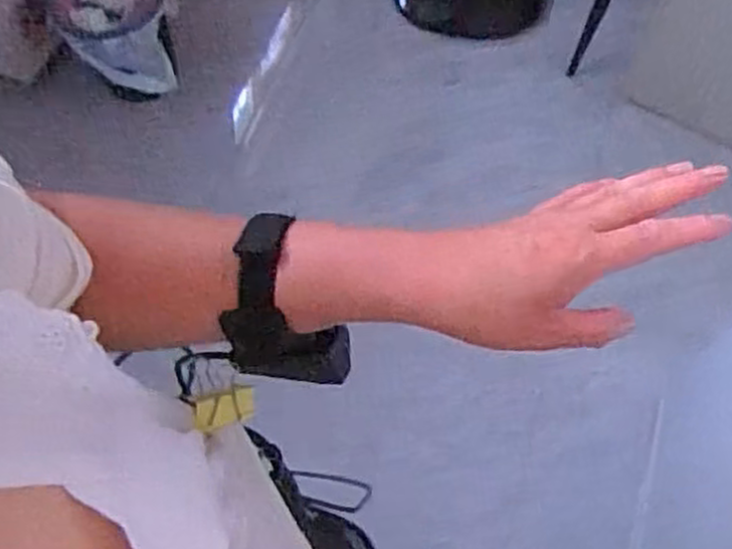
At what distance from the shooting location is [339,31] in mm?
2057

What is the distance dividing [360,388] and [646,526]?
60.9 cm

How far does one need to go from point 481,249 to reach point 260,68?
71.09 inches

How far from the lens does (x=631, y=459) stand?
1.376 m

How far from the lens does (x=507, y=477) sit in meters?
1.456

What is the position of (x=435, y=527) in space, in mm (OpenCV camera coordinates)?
(136, 490, 1463)

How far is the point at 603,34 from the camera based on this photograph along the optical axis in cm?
171.2

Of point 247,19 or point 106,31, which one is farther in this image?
point 247,19

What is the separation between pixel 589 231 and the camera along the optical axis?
14.89 inches

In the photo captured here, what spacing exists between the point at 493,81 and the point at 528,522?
3.426 feet

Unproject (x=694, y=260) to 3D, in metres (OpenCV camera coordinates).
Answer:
(0.722, -0.030, 1.650)

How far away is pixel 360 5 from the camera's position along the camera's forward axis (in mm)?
2033

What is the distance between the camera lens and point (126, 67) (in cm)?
165.7

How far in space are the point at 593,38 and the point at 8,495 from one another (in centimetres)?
174.1

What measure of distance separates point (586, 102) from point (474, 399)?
0.784 metres

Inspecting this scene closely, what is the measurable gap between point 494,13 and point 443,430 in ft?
3.453

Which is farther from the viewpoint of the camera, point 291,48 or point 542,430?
point 291,48

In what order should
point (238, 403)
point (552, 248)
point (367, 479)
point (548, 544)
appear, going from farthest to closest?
point (367, 479) > point (548, 544) > point (238, 403) > point (552, 248)

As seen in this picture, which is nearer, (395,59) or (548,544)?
(548,544)

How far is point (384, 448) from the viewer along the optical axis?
1.545 metres

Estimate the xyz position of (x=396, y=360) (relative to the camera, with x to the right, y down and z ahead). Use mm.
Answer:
(65, 183, 1598)

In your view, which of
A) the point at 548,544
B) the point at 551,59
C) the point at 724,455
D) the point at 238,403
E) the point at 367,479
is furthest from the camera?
the point at 551,59

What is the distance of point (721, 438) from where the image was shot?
1249 millimetres
